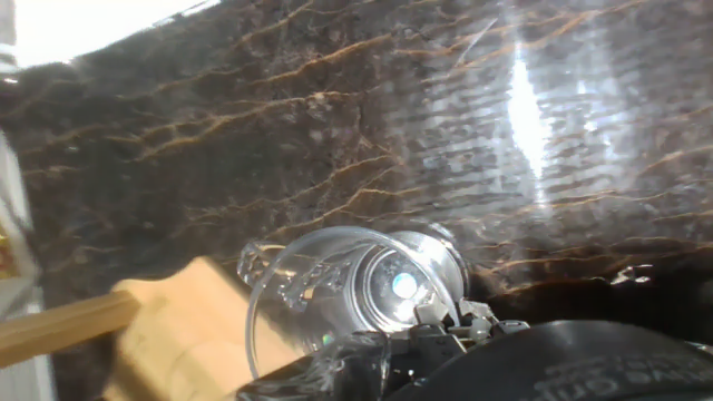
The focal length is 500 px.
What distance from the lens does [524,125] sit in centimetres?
31.6

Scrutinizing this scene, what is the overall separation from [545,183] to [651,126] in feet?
0.216

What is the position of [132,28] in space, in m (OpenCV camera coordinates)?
(-0.190, -0.143, 0.414)

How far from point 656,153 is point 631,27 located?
0.245 feet

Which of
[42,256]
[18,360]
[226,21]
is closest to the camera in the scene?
[18,360]

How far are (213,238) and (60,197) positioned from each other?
0.518 feet

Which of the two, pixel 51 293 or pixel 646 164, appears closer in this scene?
pixel 646 164

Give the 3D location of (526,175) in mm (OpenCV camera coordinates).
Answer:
(102, -18, 317)

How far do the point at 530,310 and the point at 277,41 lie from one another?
257 millimetres

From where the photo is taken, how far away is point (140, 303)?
40.5 centimetres

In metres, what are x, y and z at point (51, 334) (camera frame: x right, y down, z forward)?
(-0.209, 0.088, 0.339)

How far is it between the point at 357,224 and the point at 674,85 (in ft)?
0.691

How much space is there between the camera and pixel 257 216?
381 millimetres

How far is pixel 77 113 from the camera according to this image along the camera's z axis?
434mm

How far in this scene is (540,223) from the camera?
1.035 ft

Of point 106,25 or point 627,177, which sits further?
point 106,25

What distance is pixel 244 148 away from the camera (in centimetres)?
38.3

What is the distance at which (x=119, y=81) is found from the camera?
0.419 metres

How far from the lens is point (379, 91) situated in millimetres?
347

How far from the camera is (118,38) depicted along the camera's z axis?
1.373 ft

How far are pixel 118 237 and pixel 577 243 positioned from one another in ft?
1.162

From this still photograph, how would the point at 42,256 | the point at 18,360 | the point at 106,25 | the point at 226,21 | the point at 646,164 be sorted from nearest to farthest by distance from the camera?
the point at 646,164 < the point at 18,360 < the point at 226,21 < the point at 106,25 < the point at 42,256

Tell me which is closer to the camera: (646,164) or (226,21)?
(646,164)
